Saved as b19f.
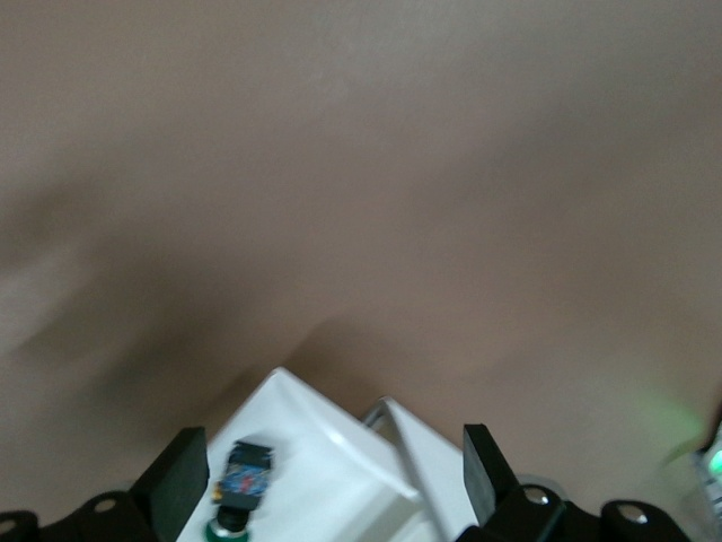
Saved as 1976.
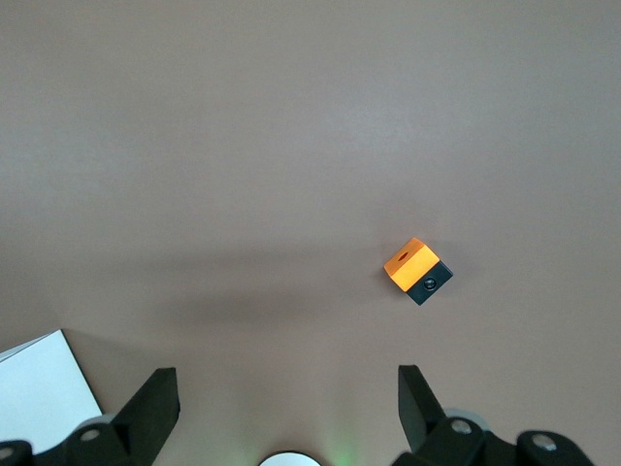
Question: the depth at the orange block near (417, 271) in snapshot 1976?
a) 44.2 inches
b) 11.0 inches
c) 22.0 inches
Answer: c

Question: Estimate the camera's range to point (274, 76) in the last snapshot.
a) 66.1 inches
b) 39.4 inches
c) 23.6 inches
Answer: c

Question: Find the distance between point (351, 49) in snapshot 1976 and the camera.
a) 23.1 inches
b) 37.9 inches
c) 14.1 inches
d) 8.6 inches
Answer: a

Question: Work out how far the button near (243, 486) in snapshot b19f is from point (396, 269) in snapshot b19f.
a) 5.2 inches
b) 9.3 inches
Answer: b

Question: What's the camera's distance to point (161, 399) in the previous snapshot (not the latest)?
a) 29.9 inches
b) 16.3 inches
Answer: b

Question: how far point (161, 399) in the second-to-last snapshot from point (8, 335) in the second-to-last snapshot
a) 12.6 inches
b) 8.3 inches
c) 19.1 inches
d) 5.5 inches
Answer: d

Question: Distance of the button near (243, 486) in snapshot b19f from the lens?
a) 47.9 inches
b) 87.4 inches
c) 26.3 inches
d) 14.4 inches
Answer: d

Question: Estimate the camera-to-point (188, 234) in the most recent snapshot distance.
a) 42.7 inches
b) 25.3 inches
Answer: b

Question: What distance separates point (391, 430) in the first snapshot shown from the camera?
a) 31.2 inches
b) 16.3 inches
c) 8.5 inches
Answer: b

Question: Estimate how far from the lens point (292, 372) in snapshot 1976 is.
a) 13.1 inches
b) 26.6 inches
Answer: b

